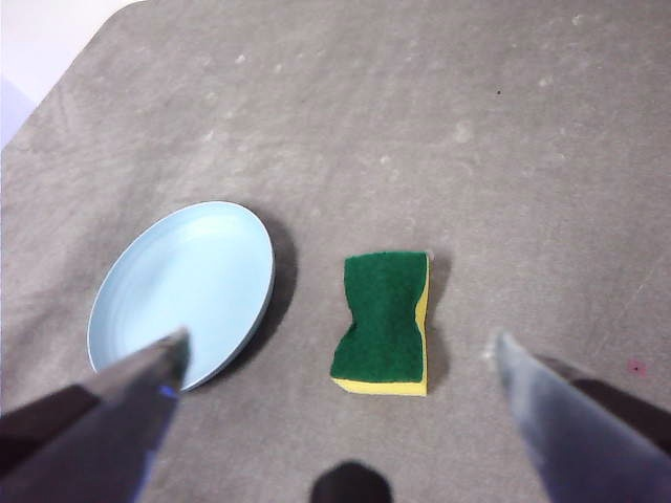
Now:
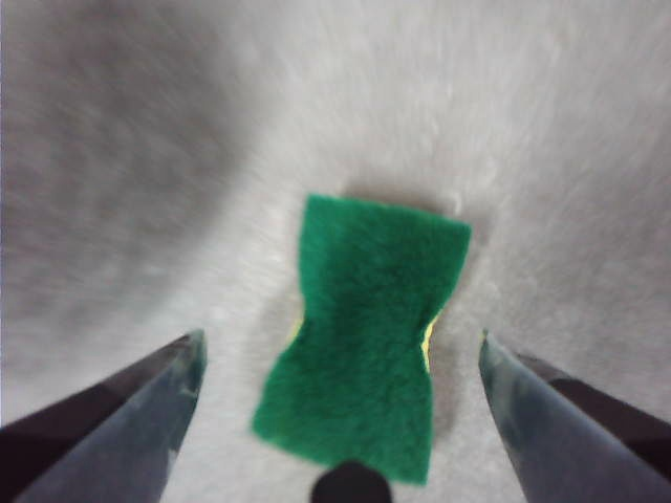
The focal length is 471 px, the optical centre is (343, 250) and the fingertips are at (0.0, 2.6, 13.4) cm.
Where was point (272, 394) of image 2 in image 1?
[338, 355]
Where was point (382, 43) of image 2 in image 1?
[380, 191]
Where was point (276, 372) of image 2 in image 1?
[340, 346]
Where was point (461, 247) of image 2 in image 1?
[422, 263]
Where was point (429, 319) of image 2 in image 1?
[414, 302]
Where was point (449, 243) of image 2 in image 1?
[415, 262]
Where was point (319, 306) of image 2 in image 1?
[357, 308]
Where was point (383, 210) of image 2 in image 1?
[380, 254]
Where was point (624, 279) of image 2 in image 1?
[530, 270]
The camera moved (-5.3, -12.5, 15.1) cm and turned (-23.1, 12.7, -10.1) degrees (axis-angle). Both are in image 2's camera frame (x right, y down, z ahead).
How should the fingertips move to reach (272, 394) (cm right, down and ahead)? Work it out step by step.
Same point in image 1: (338, 355)
Lens distortion: small
Without the rotation = (338, 355) rotated by (23.1, -12.7, 10.1) degrees = (229, 151)
Shift in y = 151 - 394 = -243 px
Pixels from centre = 151 - 250 = -99 px
Depth = (focal length * move down - pixels from centre * move ahead) / shift = (471 * (-12.5) - (-99) * 15.1) / (-243) = (-5887.5 - (-1494.9)) / (-243) = -4392.6 / (-243) = 18.1 cm
Right of the camera = (x - centre x) * depth / focal length = (272 - 343) * 18.1 / 471 = -2.7 cm
Down from the camera = (y - centre y) * depth / focal length = (394 - 250) * 18.1 / 471 = 5.5 cm
From the fingertips = (right, down, depth) - fingertips = (-2.7, 5.5, 18.1) - (0.0, 2.6, 13.4) = (-2.7, 2.9, 4.7) cm
Would the fingertips close on that exact spot? no
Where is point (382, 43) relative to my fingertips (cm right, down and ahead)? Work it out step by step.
Same point in image 1: (380, 191)
Lens distortion: small
Without the rotation = (380, 191) rotated by (23.1, -12.7, 10.1) degrees = (302, -26)
Shift in x = 302 - 382 = -80 px
Pixels from centre = 302 - 343 = -41 px
Depth = (focal length * move right - pixels from centre * move ahead) / shift = (471 * (-5.3) - (-41) * 15.1) / (-80) = (-2496.3 - (-619.1)) / (-80) = -1877.2 / (-80) = 23.5 cm
Right of the camera = (x - centre x) * depth / focal length = (382 - 343) * 23.5 / 471 = 1.9 cm
Down from the camera = (y - centre y) * depth / focal length = (43 - 250) * 23.5 / 471 = -10.3 cm
From the fingertips = (right, down, depth) - fingertips = (1.9, -10.3, 23.5) - (0.0, 2.6, 13.4) = (1.9, -12.9, 10.1) cm
Would the fingertips close on that exact spot? no
